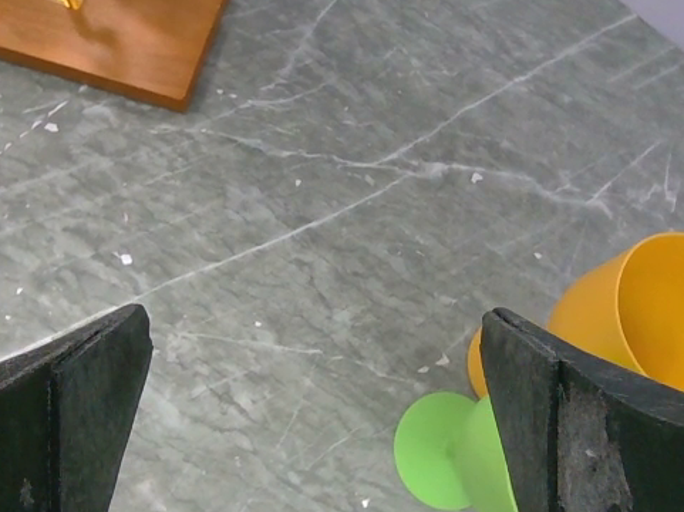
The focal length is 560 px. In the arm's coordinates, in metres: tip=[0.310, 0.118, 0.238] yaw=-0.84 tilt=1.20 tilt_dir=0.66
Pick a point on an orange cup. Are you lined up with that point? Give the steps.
Orange cup: at (674, 310)
Going straight down, the gripper lands at: (274, 383)
Gap right in the picture ≈ 0.202 m
Gap up in the picture ≈ 0.030 m
Picture right, in the arm's axes = (cos(yaw), sin(yaw)) = (cos(-0.84), sin(-0.84)) = (0.667, -0.745)
Picture up, in the arm's axes = (-sin(yaw), cos(yaw)) = (0.745, 0.667)
Move = gap right × picture right + gap up × picture up = 0.202 × (0.667, -0.745) + 0.030 × (0.745, 0.667) = (0.157, -0.130) m
Goal = tip + move = (0.310, 0.118) + (0.157, -0.130) = (0.467, -0.012) m
Length of the move = √(0.157² + (-0.130)²) = 0.204 m
Lined up (within 0.02 m)? 0.204 ≥ 0.02, so no
